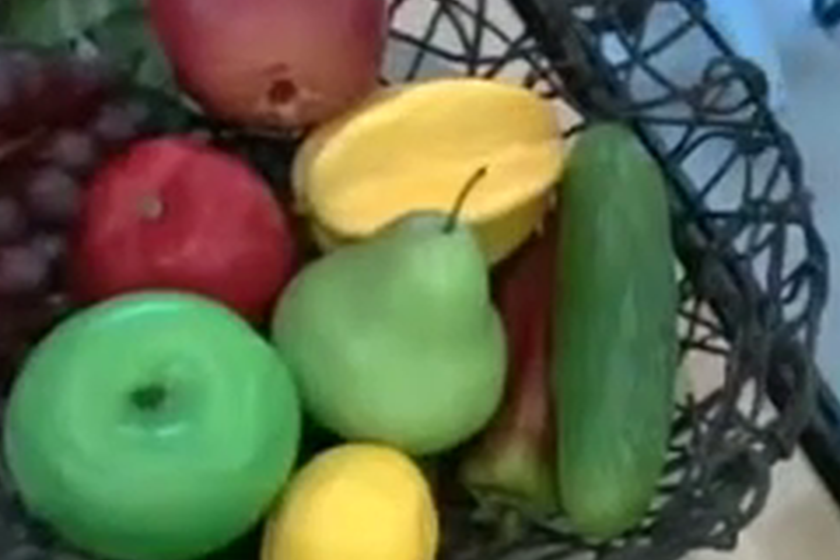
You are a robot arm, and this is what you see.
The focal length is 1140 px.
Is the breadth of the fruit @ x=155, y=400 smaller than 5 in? Yes
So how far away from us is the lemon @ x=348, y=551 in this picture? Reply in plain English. Close to 12.8 in.
